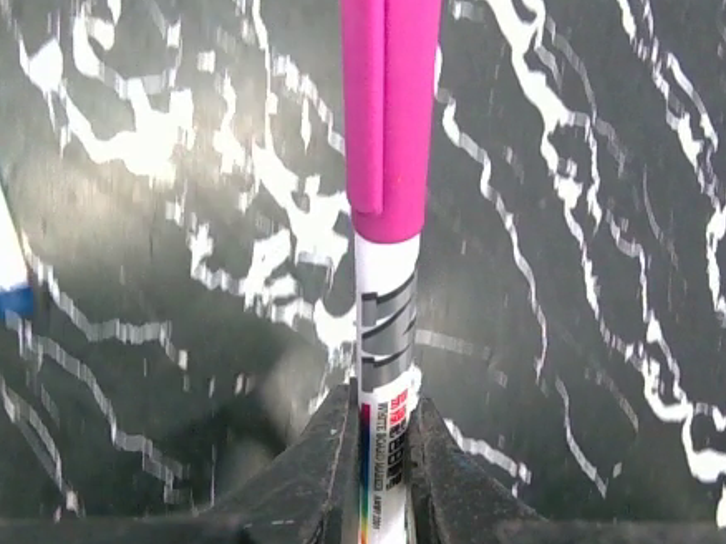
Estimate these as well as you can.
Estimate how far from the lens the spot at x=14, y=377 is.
about 0.169 meters
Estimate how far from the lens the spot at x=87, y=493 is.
about 0.175 meters
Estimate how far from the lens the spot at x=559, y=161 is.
about 0.236 meters
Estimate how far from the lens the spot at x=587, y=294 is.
about 0.242 meters
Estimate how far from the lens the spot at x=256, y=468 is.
about 0.193 meters
